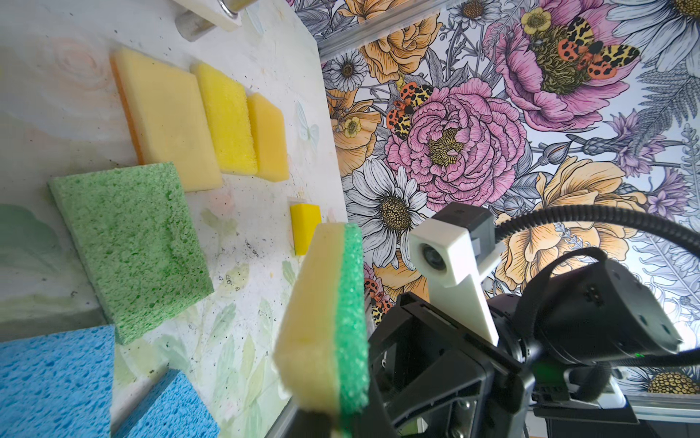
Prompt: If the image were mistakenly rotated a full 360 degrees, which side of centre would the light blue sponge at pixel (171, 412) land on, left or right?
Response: left

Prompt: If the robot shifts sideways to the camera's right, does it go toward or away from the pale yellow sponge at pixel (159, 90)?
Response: away from

